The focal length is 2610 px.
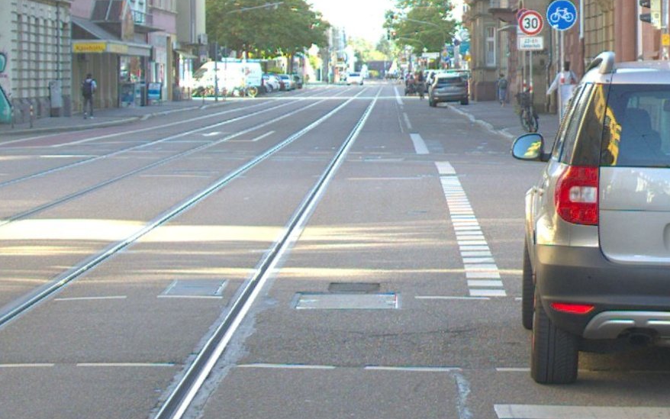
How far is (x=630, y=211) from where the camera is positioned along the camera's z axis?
12388 millimetres

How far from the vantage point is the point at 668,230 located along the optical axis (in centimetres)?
1236

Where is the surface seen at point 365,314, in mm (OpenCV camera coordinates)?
(201, 671, 16926)

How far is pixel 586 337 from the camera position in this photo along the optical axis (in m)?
12.7

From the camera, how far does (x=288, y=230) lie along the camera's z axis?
25.7m

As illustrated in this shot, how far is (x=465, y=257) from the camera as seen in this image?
21426 millimetres

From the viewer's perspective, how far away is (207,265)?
21179 mm

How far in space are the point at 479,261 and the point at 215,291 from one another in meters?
3.05

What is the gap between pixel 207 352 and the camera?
14705 mm

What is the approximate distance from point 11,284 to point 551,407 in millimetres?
7910

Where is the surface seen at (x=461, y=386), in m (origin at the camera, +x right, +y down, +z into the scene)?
(0.65, 0.90, 13.42)

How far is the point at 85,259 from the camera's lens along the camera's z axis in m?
22.2

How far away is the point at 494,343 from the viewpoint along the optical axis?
50.1ft

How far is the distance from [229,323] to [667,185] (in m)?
4.59

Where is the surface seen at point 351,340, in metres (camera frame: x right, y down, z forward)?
(0.10, 0.76, 15.48)

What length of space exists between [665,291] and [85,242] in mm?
12798
